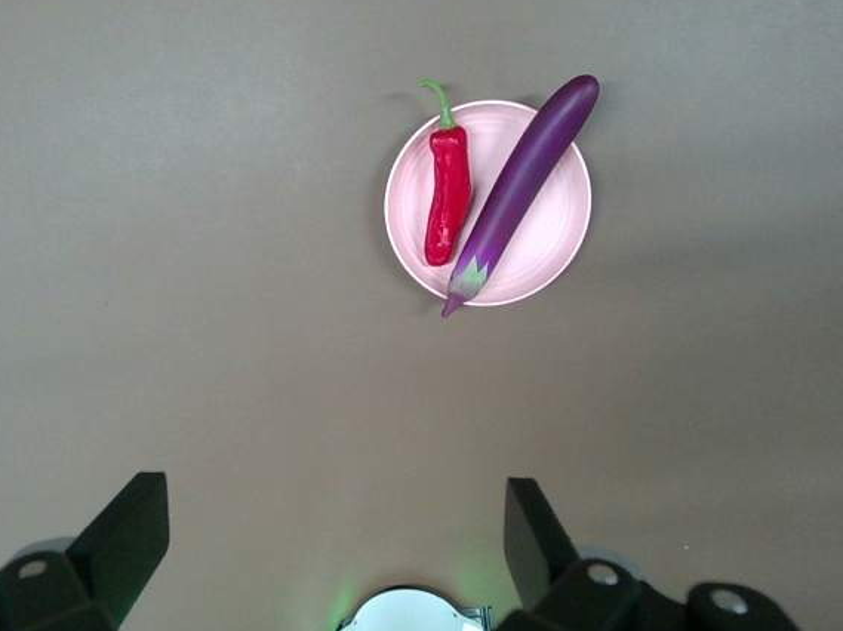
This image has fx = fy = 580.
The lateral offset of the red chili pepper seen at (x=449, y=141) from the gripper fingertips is 3 in right.
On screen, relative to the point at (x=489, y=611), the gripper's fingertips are higher.
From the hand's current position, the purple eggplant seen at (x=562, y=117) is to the right.
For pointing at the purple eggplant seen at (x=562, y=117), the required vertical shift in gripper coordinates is up.
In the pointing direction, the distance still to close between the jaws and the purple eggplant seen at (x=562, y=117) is 14 in.
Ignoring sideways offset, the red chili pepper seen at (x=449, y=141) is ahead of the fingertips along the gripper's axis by 15 in.
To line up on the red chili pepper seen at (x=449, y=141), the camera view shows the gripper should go up.
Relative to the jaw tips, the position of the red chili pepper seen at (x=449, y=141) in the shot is higher.
